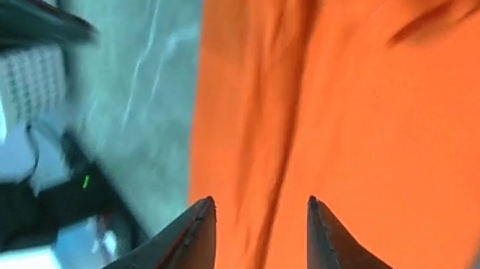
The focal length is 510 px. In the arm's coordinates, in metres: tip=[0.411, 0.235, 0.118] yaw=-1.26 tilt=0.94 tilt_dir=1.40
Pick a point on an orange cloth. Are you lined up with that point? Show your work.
Orange cloth: at (426, 0)
Spot straight below the gripper: (455, 119)
Gap right in the image ≈ -0.014 m
Gap up in the image ≈ 0.045 m
Image right, in the arm's axes = (cos(yaw), sin(yaw)) = (cos(-1.26), sin(-1.26)) = (0.306, -0.952)
Image up, in the arm's axes = (-sin(yaw), cos(yaw)) = (0.952, 0.306)
Move = gap right × image right + gap up × image up = -0.014 × (0.306, -0.952) + 0.045 × (0.952, 0.306) = (0.039, 0.027) m
Target = tip + move = (0.411, 0.235) + (0.039, 0.027) = (0.450, 0.262) m
Distance to move = √(0.039² + 0.027²) = 0.047 m
Lined up (within 0.02 m)? 0.047 ≥ 0.02, so no
